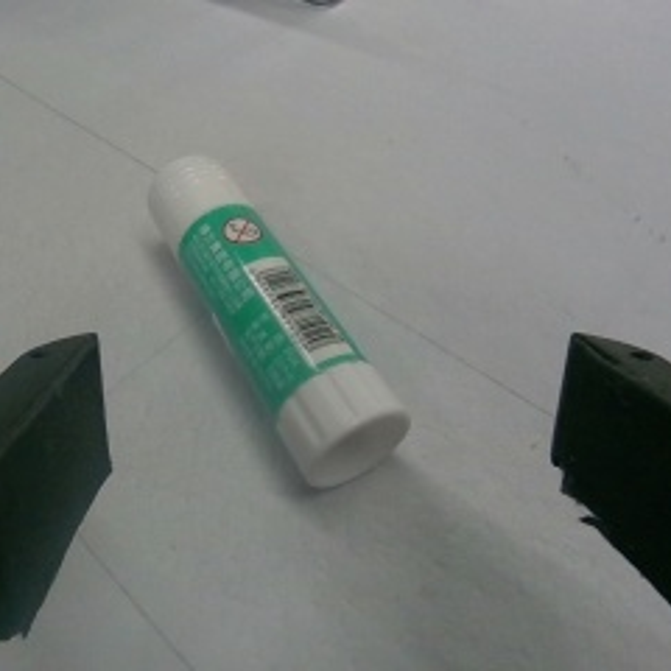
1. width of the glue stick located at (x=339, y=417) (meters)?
0.022 m.
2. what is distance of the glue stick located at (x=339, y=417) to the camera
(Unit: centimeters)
12.0 cm.
